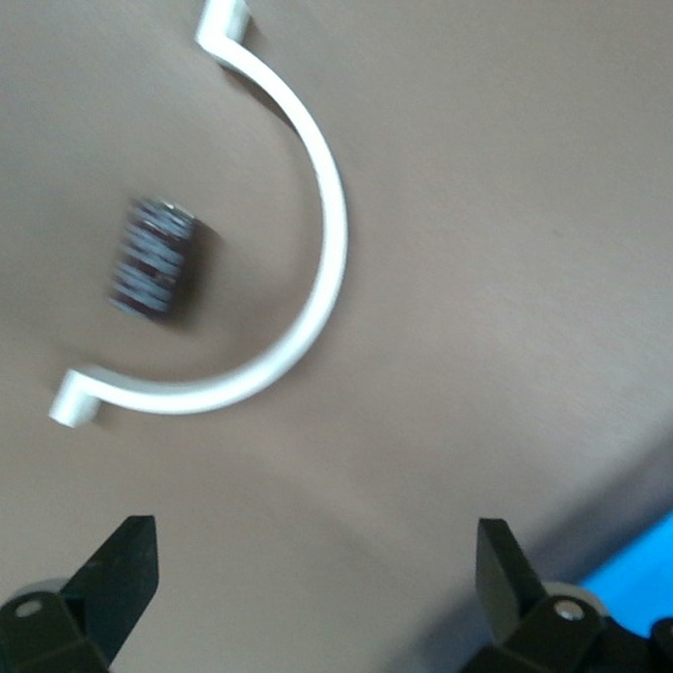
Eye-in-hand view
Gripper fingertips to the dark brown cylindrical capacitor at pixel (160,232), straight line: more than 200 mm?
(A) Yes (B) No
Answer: (B)
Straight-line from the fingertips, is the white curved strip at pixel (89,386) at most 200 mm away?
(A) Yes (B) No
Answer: (A)
